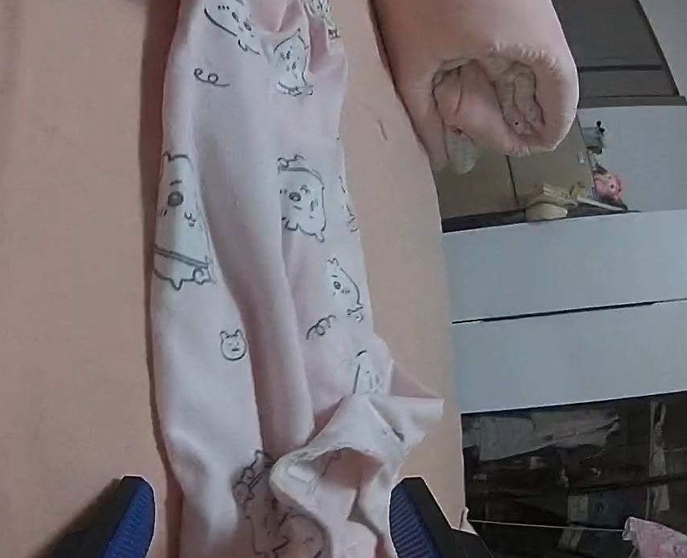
[request] Work out how far the spot at (17, 58) is from the camera's viewpoint. Reply in plain English.
[reply] The scene depth at the spot at (17, 58) is 109 mm.
[request] How far is the spot at (261, 304) from where the picture was taken? Reply in plain English.
[reply] Relative to the camera, the spot at (261, 304) sits at a depth of 177 mm.
[request] If I'm looking through this camera, how far away is the rolled pink blanket seen at (477, 40)? Reply in plain English.
[reply] Measured from the camera, the rolled pink blanket seen at (477, 40) is 830 mm away.
[request] Which one is closer up, the spot at (459, 328) or the spot at (547, 10)? Reply in plain English.
[reply] Between the spot at (459, 328) and the spot at (547, 10), the lens is nearest to the spot at (547, 10).
[request] Quick one: depth of the spot at (456, 87)? Reply in plain English.
[reply] The distance from the camera to the spot at (456, 87) is 1008 mm.
